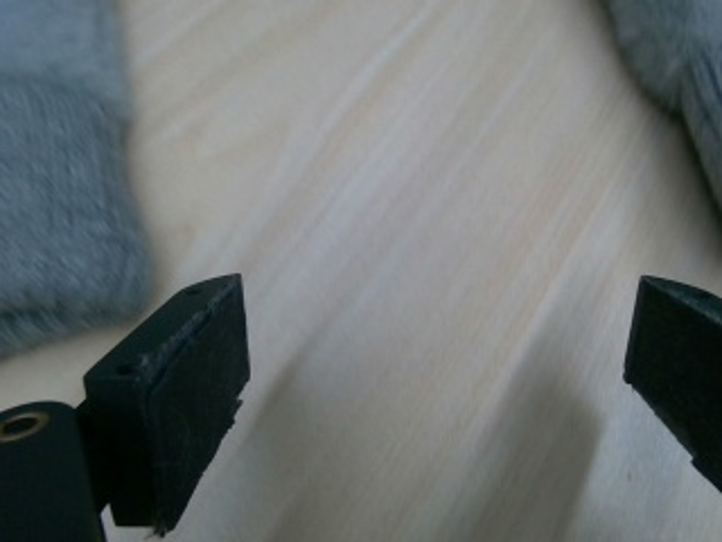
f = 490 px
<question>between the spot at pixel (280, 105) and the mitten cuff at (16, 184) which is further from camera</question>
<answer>spot at pixel (280, 105)</answer>
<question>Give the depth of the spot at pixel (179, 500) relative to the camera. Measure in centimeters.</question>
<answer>6.9</answer>
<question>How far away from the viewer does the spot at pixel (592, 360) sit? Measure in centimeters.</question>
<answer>11.5</answer>
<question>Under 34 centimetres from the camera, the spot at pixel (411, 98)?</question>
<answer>Yes.</answer>
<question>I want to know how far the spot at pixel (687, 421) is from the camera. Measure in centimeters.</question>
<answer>7.5</answer>
